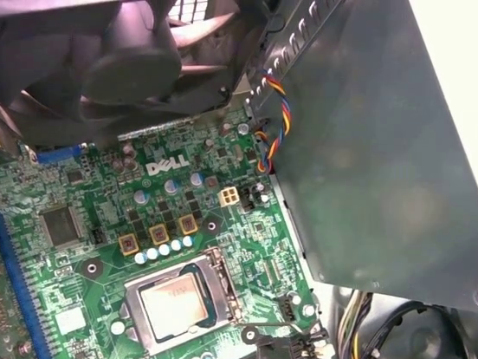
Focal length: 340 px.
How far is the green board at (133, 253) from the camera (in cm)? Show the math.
True size ≈ 16.1 cm
Opposite edges: (30, 291), (280, 200)
Apparent size = √((280 − 30)² + (291 − 200)²) = 266 px
Distance from the camera = focal length × true size ÷ apparent size = 340 × 16.1 ÷ 266 = 20.6 cm
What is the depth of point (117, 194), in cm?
20.9
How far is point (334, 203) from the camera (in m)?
0.189
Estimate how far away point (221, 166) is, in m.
0.230
